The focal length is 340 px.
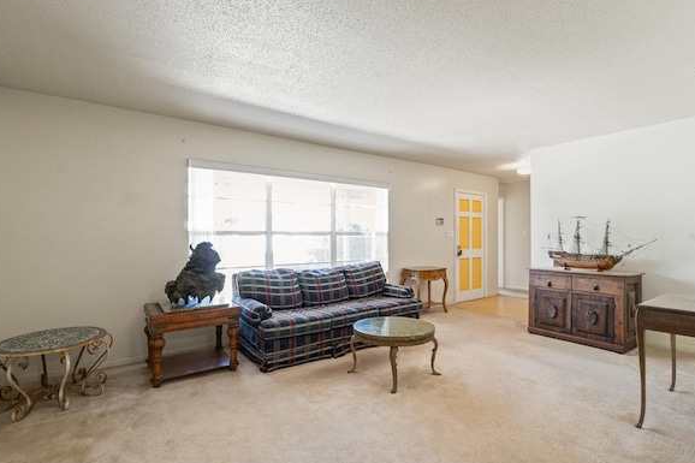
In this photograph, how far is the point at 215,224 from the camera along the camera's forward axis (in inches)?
150

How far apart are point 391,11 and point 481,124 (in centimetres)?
228

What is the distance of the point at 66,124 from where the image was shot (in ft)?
10.1

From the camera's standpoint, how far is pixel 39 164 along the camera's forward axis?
9.70 ft

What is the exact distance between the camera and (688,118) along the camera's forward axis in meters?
3.72

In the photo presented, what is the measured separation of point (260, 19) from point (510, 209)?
725 cm

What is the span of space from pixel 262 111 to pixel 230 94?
45cm

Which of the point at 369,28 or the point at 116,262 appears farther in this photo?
the point at 116,262

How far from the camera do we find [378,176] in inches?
206

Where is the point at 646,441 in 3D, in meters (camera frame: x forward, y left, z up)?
(1.98, -1.78, -1.25)

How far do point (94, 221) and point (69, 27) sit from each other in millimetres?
1746

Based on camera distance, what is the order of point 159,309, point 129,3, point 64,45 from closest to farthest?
point 129,3
point 64,45
point 159,309

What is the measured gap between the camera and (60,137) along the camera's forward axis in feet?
9.96

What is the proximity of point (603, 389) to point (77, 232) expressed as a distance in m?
4.72

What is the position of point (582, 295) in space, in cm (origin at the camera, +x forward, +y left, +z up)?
(388, -272, -74)

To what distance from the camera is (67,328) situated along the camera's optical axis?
2700mm

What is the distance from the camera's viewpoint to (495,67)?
2548 millimetres

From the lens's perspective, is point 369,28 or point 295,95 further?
point 295,95

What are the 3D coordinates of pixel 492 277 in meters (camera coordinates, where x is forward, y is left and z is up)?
(6.94, -2.99, -0.95)

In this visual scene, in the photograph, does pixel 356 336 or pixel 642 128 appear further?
pixel 642 128

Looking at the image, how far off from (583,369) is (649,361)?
2.65ft

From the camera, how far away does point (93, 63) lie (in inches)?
96.4

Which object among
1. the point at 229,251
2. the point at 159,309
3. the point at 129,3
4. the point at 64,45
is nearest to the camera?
the point at 129,3
